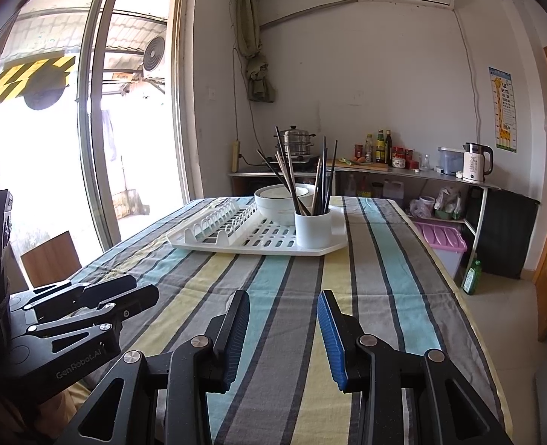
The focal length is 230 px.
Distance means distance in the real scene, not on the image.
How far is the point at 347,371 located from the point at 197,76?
1625 millimetres

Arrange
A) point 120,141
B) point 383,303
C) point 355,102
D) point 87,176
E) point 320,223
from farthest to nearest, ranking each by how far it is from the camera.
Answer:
point 120,141 → point 355,102 → point 87,176 → point 320,223 → point 383,303

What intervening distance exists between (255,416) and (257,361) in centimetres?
6.5

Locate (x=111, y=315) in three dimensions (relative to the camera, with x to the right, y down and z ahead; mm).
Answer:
(-102, 55, 110)

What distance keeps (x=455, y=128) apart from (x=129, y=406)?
6.519 feet

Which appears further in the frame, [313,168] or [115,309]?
[313,168]

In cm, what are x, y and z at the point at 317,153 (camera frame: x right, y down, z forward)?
(35.0, -55.5, 178.5)

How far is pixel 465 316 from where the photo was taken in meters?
0.21

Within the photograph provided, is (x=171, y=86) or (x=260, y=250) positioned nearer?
(x=260, y=250)

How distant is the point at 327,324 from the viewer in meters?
0.09

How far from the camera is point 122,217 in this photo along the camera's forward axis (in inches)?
129.04

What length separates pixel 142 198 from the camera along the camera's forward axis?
9.955ft

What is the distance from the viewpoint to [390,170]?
4.137 feet

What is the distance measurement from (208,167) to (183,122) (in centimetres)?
35.3

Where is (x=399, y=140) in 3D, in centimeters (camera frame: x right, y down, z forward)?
(93.6, -63.2, 148.0)

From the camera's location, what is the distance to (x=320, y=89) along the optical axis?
162.5cm

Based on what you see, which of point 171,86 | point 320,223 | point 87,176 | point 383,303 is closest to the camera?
point 383,303

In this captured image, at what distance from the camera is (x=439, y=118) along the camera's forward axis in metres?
1.27

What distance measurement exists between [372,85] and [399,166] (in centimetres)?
67.9

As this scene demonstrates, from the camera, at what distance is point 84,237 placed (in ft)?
3.00

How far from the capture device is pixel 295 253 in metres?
0.39

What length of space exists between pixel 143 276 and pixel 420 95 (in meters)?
1.94

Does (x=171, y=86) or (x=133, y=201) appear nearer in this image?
(x=171, y=86)
